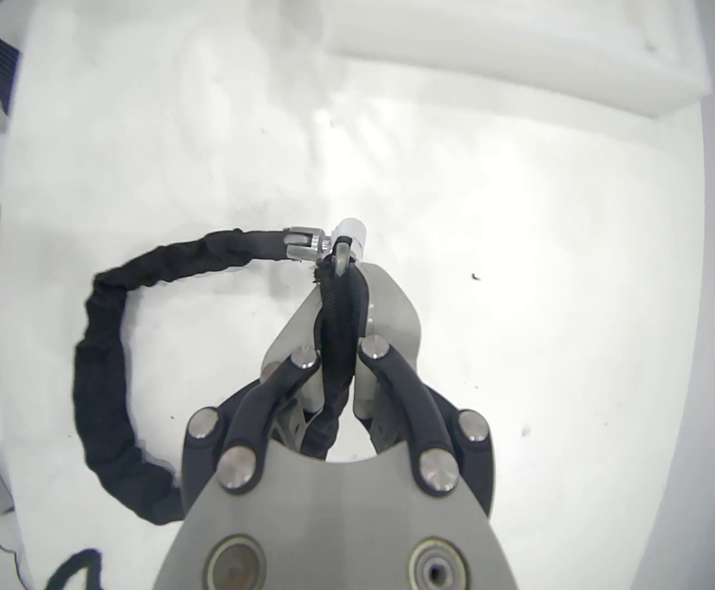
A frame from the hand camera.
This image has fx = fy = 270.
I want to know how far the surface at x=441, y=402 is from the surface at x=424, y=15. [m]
The distance is about 0.227 metres.
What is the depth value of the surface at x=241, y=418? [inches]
2.7 inches, roughly.
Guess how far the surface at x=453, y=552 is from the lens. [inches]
It's roughly 1.8 inches from the lens.
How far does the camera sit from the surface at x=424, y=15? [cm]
Its depth is about 15.9 centimetres.
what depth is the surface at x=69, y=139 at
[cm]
17.5 centimetres from the camera.
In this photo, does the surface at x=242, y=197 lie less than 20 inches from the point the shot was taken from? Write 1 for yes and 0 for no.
1
